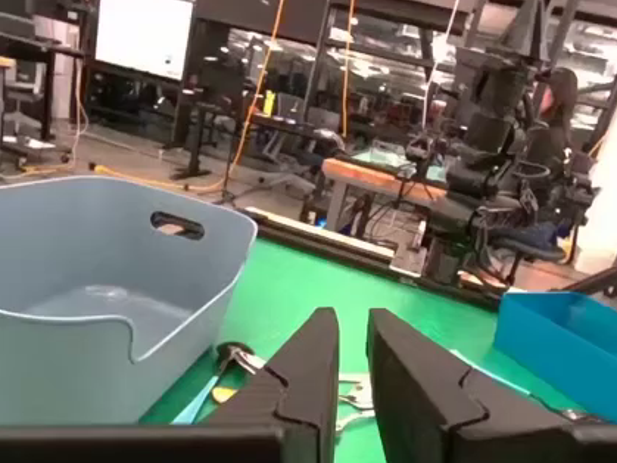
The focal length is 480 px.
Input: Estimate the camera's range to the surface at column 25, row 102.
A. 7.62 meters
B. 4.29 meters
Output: B.
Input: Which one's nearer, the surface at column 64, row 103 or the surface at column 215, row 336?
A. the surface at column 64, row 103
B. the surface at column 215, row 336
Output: B.
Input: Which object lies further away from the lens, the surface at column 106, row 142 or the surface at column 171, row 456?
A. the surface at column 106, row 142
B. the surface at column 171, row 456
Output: A.
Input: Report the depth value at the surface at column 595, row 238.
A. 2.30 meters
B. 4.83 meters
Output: B.
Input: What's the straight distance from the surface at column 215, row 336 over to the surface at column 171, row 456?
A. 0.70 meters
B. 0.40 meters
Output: B.
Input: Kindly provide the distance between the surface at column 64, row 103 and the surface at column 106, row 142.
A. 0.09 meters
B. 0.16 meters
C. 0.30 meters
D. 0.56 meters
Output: D.
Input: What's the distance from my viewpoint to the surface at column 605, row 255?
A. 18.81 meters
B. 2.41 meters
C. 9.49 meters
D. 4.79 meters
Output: D.
